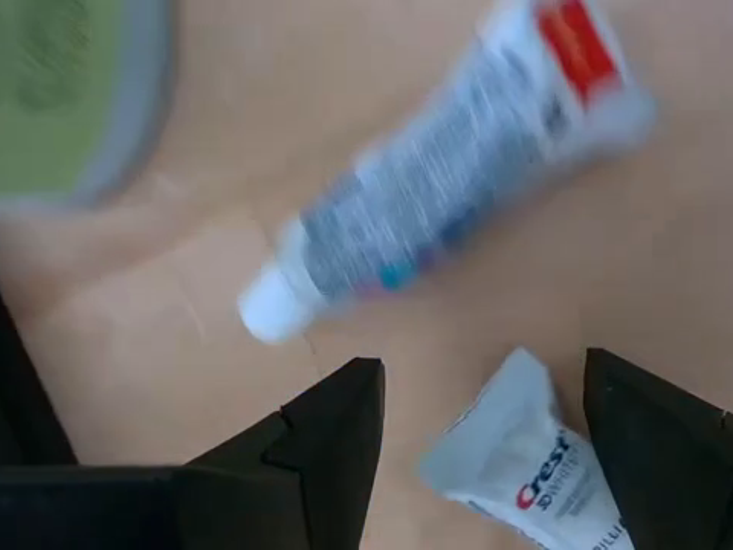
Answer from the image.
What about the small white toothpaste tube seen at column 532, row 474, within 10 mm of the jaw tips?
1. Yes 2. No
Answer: 2.
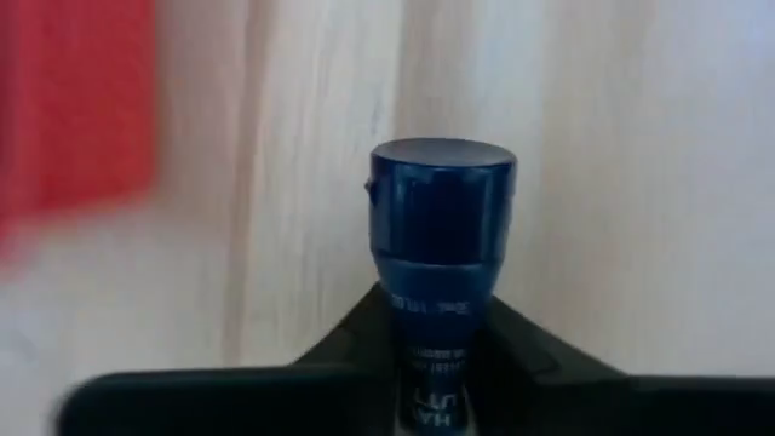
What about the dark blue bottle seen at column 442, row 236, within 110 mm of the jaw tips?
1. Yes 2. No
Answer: 1.
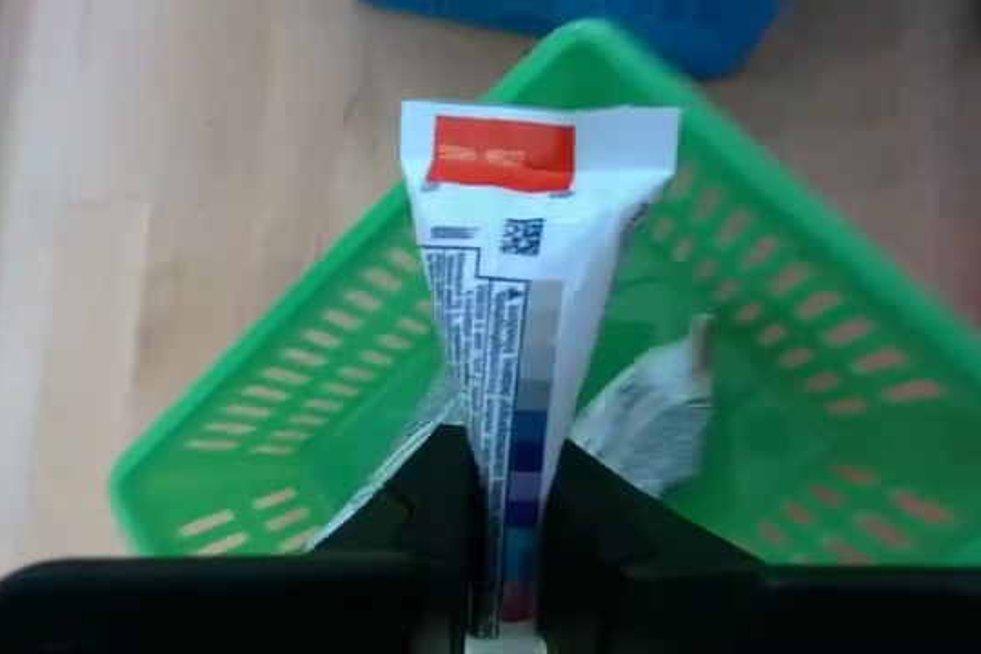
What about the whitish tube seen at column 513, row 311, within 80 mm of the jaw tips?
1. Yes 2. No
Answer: 1.
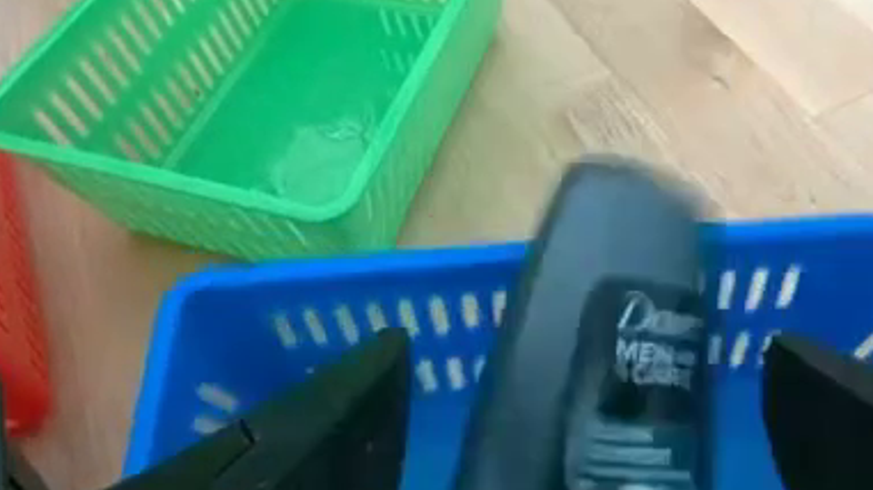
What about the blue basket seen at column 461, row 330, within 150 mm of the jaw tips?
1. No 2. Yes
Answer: 2.
